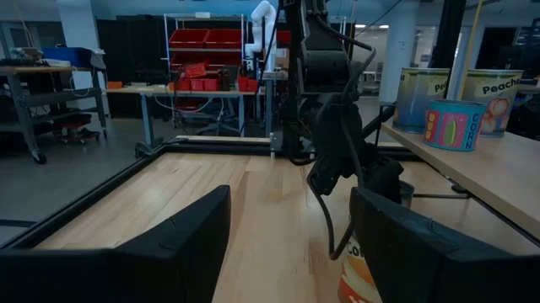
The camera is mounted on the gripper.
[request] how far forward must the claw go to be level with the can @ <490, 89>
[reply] 316 mm
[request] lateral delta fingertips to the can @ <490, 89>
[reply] Right 314 mm
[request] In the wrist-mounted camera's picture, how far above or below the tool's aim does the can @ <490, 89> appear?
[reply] Up 9 mm
